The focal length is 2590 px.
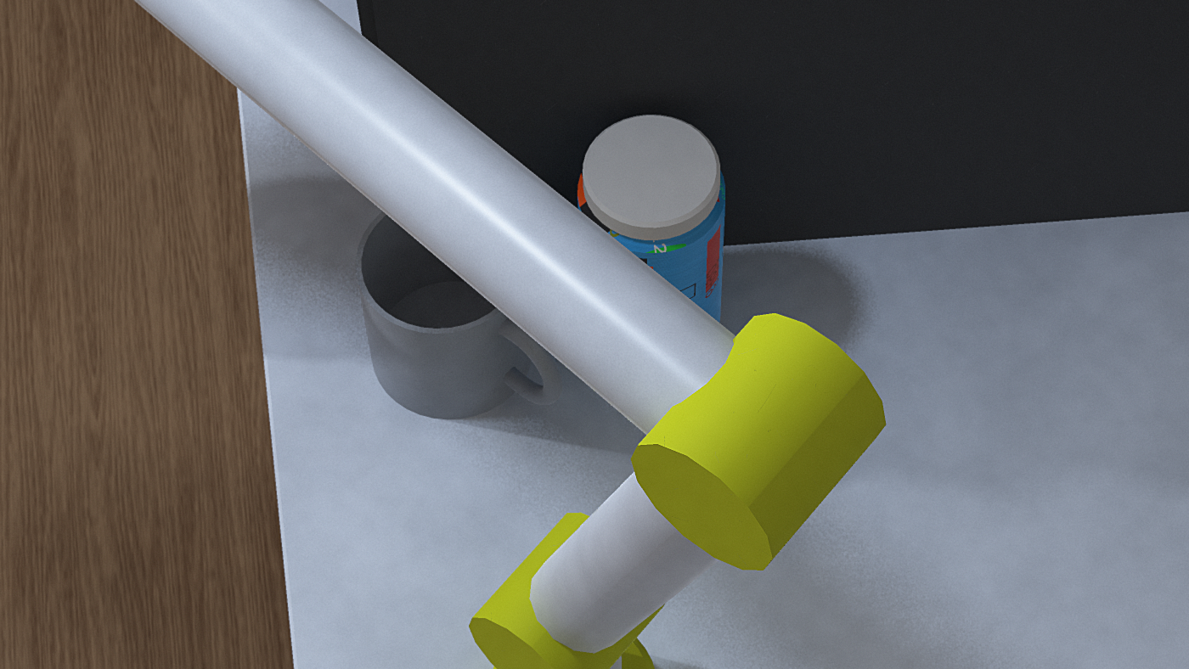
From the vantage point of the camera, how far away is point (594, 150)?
127.9 cm

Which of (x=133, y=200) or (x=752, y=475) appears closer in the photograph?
(x=752, y=475)

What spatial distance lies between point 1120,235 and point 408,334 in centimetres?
40.3

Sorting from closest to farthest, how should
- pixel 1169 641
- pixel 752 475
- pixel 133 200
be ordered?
pixel 752 475
pixel 1169 641
pixel 133 200

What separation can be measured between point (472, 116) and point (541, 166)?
5.8 cm

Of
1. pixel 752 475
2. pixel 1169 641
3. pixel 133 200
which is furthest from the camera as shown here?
pixel 133 200

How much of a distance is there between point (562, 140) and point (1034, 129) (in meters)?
0.25

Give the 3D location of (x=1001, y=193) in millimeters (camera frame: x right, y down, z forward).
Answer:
(219, -76, 1394)

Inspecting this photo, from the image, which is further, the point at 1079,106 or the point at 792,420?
the point at 1079,106

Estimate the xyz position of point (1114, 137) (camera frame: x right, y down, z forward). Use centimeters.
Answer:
(27.2, -10.3, 135.6)

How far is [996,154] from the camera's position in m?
1.36

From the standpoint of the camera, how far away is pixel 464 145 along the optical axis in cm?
97.2

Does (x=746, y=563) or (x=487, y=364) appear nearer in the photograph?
(x=746, y=563)

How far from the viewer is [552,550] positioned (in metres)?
1.16

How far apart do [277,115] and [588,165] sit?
28.6cm

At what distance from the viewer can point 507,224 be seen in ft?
3.11

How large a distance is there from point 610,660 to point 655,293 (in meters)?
0.28

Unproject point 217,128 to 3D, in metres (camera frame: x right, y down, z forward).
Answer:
(-0.347, -0.190, 2.388)

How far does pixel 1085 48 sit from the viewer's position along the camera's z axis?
4.228ft

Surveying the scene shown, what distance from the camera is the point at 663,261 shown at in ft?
4.19

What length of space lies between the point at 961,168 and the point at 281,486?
394 mm

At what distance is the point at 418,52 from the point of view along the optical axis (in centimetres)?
125.0

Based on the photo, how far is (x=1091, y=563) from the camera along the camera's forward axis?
1313mm
